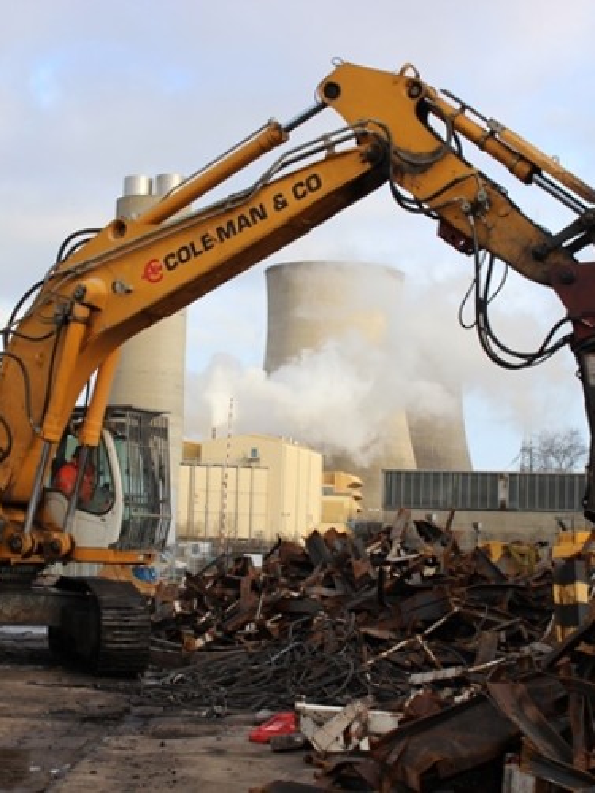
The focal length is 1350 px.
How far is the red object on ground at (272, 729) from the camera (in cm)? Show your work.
Endpoints: (248, 737), (297, 719)
True size ~ 35.0 cm
Size in pixels = sqrt((297 - 248)**2 + (737 - 719)**2) = 52 px
Distance = focal length * true size / size in pixels = 1350 * 35.0 / 52 = 908.7 cm
